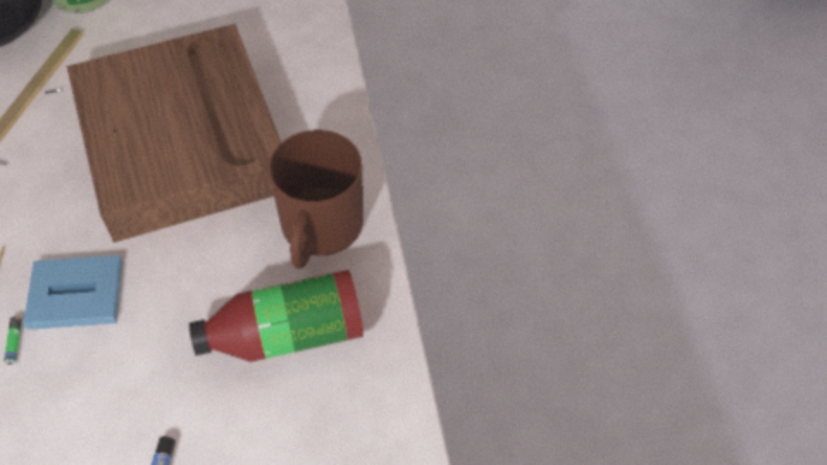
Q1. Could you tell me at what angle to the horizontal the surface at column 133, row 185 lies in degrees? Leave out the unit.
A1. 0

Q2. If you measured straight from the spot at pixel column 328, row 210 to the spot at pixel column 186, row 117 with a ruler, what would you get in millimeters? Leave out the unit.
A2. 199

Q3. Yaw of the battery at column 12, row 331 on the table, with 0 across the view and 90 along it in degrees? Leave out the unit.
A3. 83

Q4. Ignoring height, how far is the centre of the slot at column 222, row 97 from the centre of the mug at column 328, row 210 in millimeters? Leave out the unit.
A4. 156

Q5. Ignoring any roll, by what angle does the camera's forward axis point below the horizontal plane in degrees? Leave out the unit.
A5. 56

